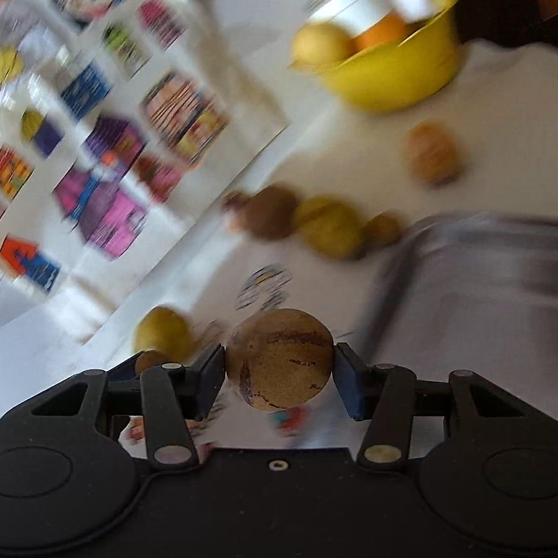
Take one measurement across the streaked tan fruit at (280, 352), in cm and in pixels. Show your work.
Physical span ≈ 3.9 cm
Edges: (280, 308), (280, 410)
Span in pixels = 410 - 308 = 102 px
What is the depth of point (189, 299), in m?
0.396
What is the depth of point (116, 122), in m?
0.339
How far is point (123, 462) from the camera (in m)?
0.050
